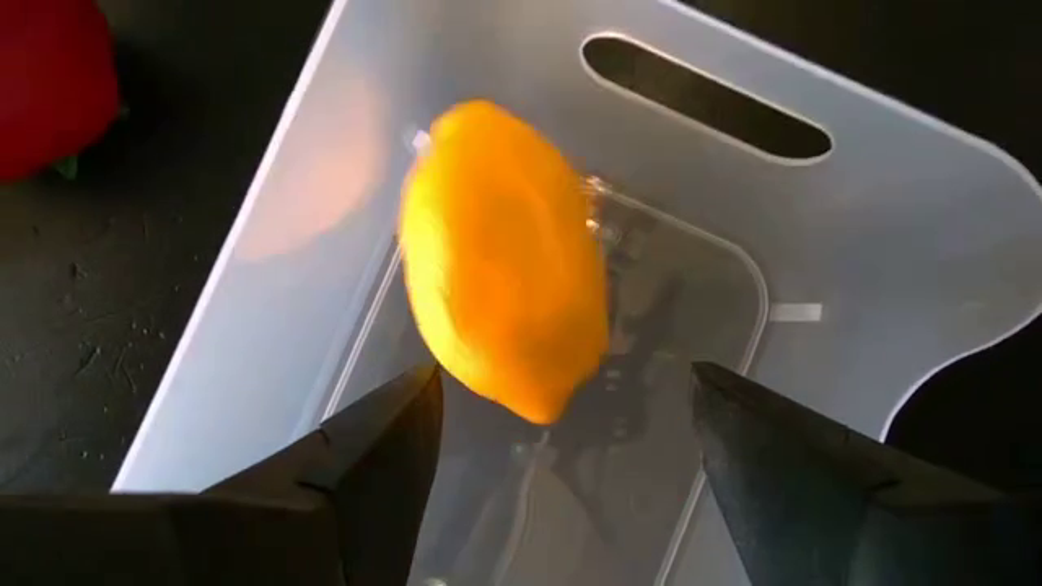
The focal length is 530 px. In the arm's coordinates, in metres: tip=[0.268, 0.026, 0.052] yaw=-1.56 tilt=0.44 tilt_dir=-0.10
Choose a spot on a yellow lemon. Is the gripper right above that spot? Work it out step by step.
Yellow lemon: pixel (497, 277)
Spot straight below the gripper: (564, 383)
Offset right in the picture ~ -0.016 m
Offset up in the picture ~ 0.024 m
Picture right, in the arm's axes = (cos(yaw), sin(yaw)) = (cos(-1.56), sin(-1.56)) = (0.011, -1.000)
Picture up, in the arm's axes = (-sin(yaw), cos(yaw)) = (1.000, 0.011)
Move = offset right * picture right + offset up * picture up = -0.016 * (0.011, -1.000) + 0.024 * (1.000, 0.011) = (0.024, 0.016) m
Target = tip + move = (0.268, 0.026) + (0.024, 0.016) = (0.292, 0.042) m
Length of the move = sqrt(0.024**2 + 0.016**2) = 0.029 m
Lined up (within 0.02 m)? 0.029 >= 0.02, so no
